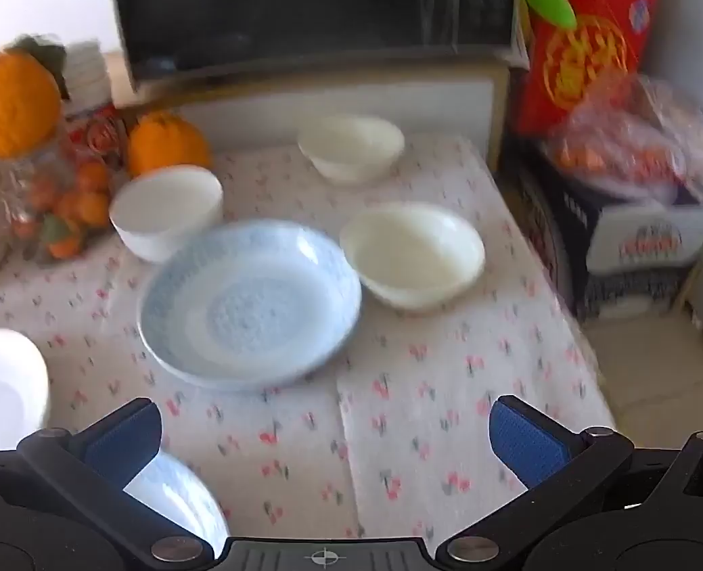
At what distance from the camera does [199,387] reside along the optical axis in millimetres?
359

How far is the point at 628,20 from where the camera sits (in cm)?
65.1

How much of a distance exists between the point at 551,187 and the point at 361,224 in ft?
1.45

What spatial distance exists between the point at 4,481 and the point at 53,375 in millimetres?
353

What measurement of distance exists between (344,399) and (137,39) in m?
0.44

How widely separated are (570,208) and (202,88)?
1.788 ft

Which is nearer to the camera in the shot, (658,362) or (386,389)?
(386,389)

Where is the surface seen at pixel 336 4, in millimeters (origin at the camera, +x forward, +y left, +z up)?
(497, 13, 310)

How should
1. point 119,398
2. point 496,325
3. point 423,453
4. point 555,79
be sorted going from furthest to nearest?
point 555,79, point 496,325, point 119,398, point 423,453

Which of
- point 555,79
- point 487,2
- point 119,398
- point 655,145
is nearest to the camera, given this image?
point 119,398

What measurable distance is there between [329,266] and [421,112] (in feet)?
1.06

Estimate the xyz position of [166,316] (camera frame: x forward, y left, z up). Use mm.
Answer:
(399, 153, -26)

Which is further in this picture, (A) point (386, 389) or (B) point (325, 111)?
(B) point (325, 111)

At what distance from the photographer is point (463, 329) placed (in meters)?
0.40

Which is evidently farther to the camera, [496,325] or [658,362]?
[658,362]

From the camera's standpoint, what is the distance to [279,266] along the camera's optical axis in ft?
1.46

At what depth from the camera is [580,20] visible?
2.146ft

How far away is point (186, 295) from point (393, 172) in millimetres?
294

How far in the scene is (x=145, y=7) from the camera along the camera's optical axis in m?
0.45

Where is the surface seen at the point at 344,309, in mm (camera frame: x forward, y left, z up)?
(393, 6, -19)

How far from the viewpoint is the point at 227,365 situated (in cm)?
36.9

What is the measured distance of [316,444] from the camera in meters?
0.33

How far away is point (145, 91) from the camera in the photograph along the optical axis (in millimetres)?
604
